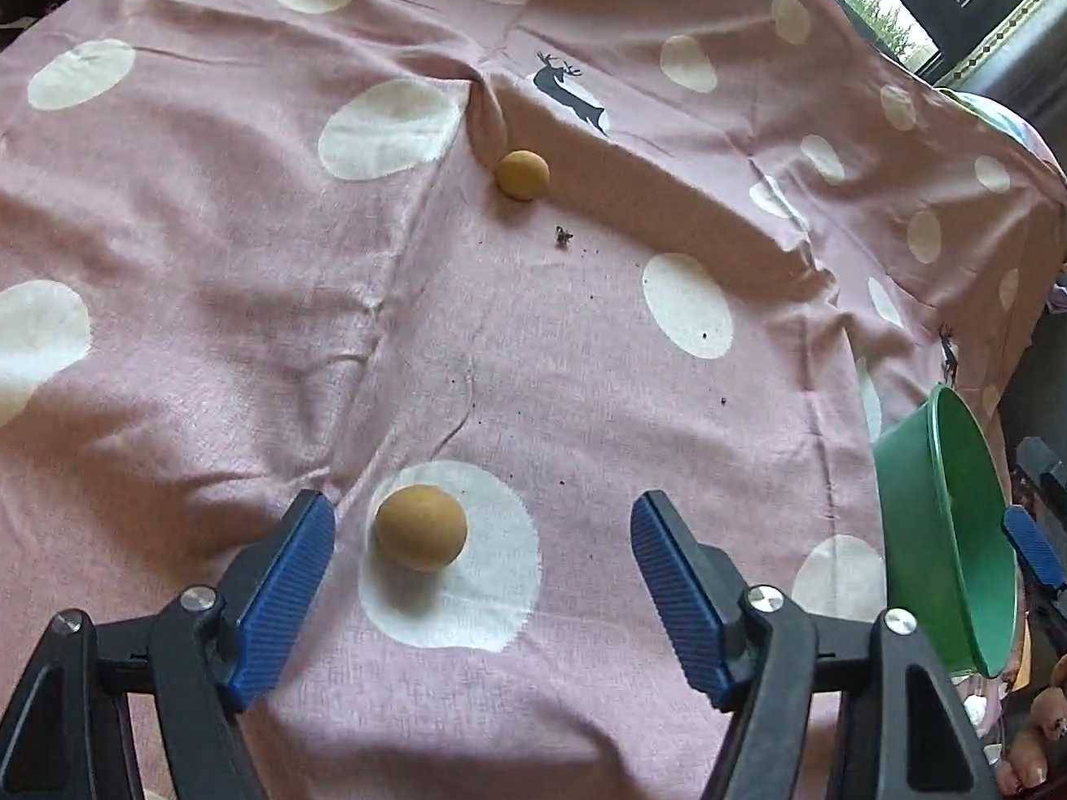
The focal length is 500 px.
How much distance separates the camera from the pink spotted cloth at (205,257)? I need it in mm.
Depth: 163 mm.

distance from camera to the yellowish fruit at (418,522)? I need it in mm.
That's 136 mm.

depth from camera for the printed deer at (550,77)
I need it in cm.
It's 31.5 cm away.

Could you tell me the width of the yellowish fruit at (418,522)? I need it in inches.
Maybe 1.0 in.

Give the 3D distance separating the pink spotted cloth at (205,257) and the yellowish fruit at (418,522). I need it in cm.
It comes to 12.5 cm.

